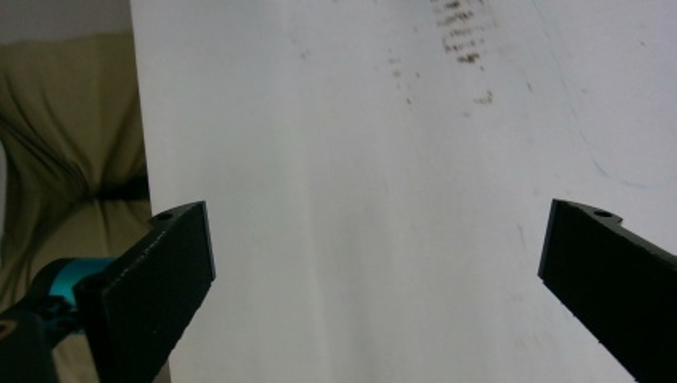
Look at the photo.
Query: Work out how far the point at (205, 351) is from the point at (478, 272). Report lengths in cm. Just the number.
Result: 17.9
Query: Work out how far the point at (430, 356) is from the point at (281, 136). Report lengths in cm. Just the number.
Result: 17.2
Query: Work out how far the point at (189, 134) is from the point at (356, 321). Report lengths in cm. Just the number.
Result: 17.0
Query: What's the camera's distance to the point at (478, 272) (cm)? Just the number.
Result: 22.2
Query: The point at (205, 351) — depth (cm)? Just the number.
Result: 21.4
